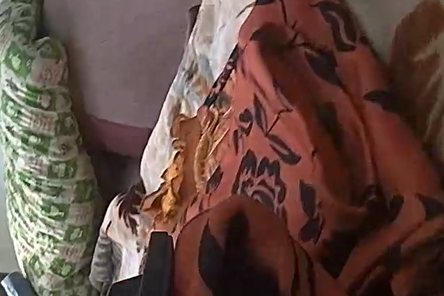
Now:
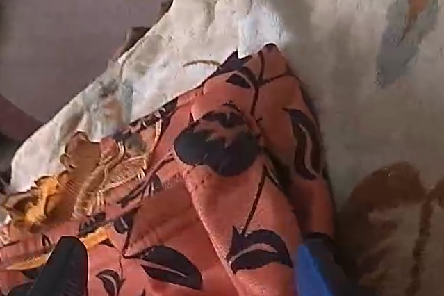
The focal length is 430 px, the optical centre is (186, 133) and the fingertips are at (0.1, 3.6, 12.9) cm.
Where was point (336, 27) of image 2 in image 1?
out of view
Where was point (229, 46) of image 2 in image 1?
out of view
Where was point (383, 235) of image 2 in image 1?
[432, 70]
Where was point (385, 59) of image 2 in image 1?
out of view
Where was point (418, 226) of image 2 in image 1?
out of view
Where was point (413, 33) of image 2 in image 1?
out of view
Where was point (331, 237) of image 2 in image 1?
[387, 92]
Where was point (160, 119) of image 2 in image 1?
[233, 70]
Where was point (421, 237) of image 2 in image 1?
out of view
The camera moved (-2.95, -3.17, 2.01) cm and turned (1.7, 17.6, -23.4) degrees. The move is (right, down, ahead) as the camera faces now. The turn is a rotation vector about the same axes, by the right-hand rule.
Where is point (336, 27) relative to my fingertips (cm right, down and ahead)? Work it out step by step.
In image 1: out of view, so can't triangulate
Estimated depth ≈ 23.7 cm
Right of the camera ≈ 8.9 cm
Down from the camera ≈ -6.2 cm
From the fingertips = (right, down, depth) - fingertips = (8.9, -6.2, 23.7) - (0.1, 3.6, 12.9) = (8.8, -9.8, 10.8) cm
Between the fingers? no
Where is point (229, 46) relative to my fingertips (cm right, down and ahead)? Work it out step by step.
In image 1: out of view, so can't triangulate
Estimated depth ≈ 30.8 cm
Right of the camera = (x - centre x) · depth / focal length = (229 - 186) · 30.8 / 430 = 3.1 cm
Down from the camera = (y - centre y) · depth / focal length = (46 - 133) · 30.8 / 430 = -6.2 cm
From the fingertips = (right, down, depth) - fingertips = (3.1, -6.2, 30.8) - (0.1, 3.6, 12.9) = (3.0, -9.8, 17.9) cm
Between the fingers? no
